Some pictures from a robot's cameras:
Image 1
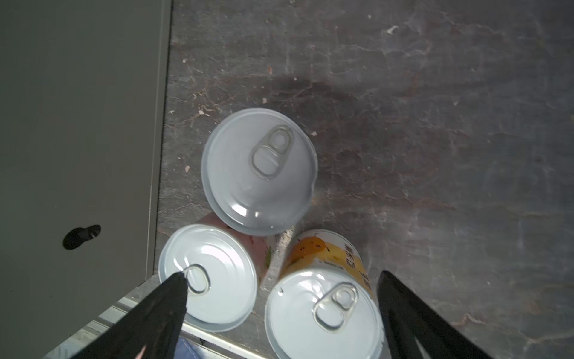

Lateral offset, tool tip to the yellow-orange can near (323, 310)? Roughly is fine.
0.03 meters to the right
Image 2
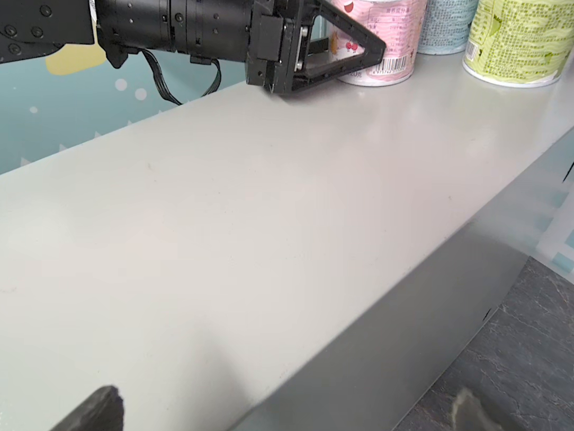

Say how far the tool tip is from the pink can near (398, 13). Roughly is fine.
0.25 meters
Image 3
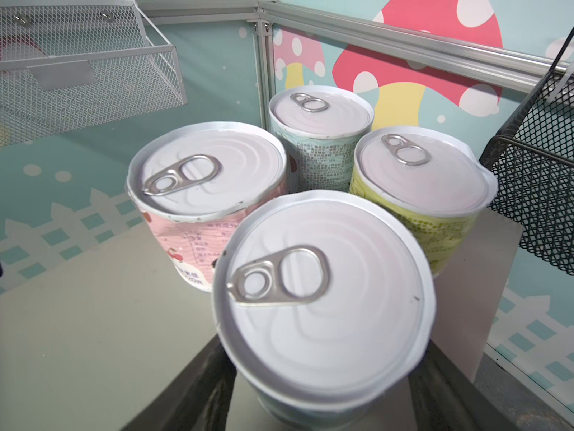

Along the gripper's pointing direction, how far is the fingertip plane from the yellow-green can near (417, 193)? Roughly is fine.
0.05 meters
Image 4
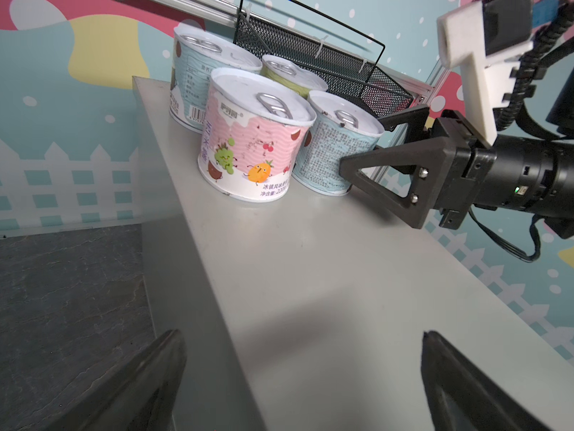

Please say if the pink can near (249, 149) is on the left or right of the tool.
Left
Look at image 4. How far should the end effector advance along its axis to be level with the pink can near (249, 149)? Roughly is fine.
0.09 meters
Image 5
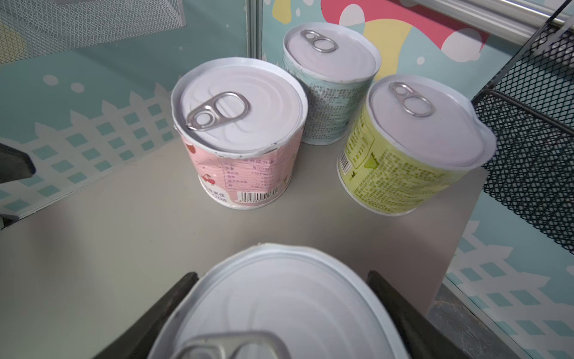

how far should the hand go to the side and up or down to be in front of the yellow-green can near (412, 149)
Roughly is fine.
0.07 meters to the right / 0.05 meters up
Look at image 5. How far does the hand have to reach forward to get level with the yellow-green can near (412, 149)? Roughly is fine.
0.04 meters
